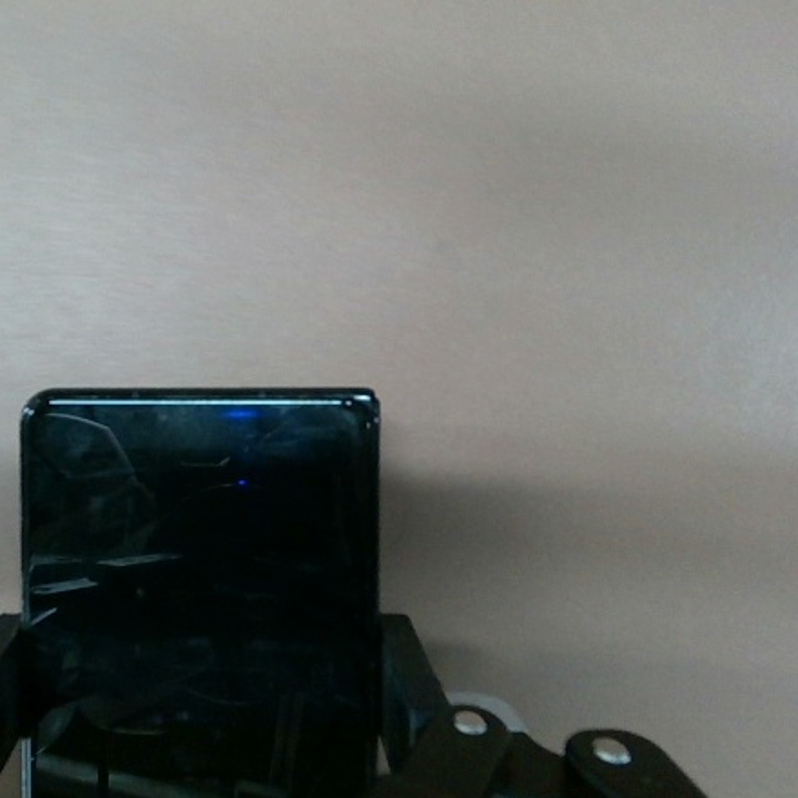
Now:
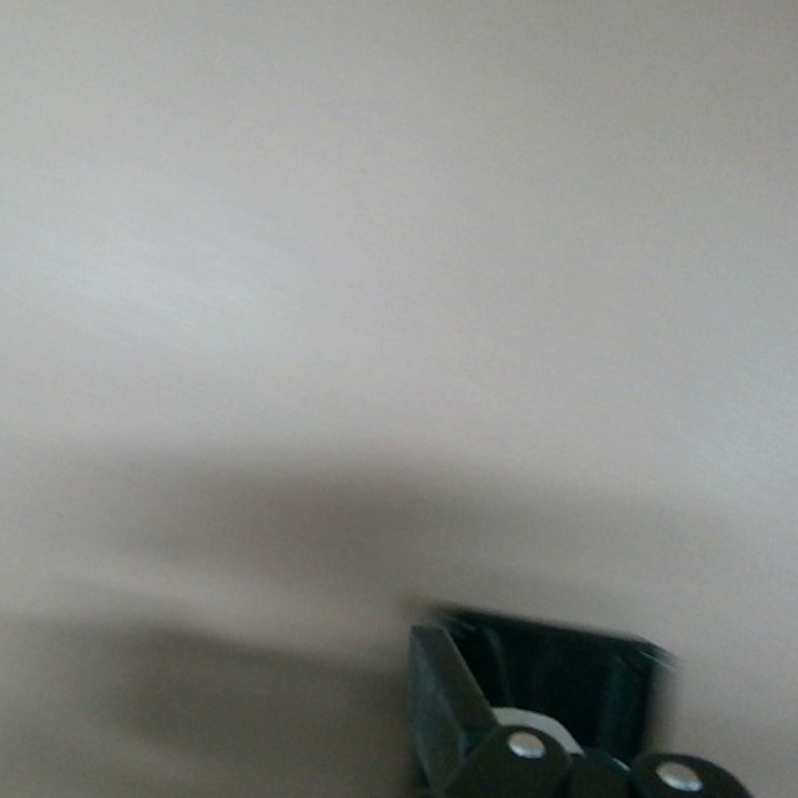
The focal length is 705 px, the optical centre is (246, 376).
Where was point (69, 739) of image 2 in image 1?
out of view
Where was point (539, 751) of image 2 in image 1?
on the gripper
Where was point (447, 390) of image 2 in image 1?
[127, 148]
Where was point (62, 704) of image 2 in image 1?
out of view
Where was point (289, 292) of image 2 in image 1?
out of view
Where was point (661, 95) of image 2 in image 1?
out of view
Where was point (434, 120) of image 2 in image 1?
out of view
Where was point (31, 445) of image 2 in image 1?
out of view
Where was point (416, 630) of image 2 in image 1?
on the gripper
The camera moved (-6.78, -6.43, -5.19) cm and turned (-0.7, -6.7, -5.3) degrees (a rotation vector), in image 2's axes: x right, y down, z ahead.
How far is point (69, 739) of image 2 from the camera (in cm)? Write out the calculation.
Match in image 1: out of view, so can't triangulate
Depth by eye ≈ 22.9 cm
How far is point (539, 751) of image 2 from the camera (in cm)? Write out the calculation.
Match in image 1: it moves with the camera, so can't triangulate
Depth by eye ≈ 10.1 cm
